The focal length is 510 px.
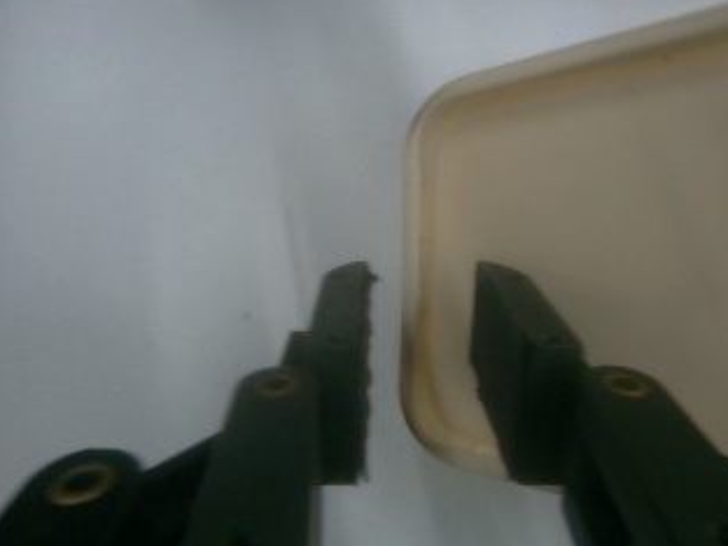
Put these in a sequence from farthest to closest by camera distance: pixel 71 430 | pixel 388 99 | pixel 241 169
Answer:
pixel 388 99 → pixel 241 169 → pixel 71 430

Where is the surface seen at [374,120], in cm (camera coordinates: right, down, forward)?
(0.4, -6.0, 19.8)

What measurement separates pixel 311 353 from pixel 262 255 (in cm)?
9.2

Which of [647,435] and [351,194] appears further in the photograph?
[351,194]

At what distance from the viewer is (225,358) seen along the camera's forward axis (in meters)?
0.153

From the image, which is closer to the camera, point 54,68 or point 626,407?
point 626,407

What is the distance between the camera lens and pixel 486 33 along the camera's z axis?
22.7cm

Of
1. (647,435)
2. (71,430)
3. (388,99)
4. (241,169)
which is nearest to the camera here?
(647,435)

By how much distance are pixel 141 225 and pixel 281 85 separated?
0.252ft

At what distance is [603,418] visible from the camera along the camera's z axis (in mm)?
64

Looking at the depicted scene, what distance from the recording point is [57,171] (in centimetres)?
16.8

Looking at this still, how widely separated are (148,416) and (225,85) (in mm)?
122

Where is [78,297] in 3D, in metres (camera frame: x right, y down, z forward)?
(-0.085, 0.007, 0.153)

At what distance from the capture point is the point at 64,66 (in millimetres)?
184

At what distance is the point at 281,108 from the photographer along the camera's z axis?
0.193m

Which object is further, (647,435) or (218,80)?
(218,80)

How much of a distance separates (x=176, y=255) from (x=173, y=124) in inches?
2.04

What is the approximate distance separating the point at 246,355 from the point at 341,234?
52mm

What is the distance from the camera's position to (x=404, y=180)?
7.32 inches

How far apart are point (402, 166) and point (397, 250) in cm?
3.6

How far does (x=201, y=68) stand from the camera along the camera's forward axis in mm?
194

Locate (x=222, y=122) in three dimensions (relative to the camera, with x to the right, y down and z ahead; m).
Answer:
(-0.051, -0.055, 0.186)

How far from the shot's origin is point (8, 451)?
0.135m
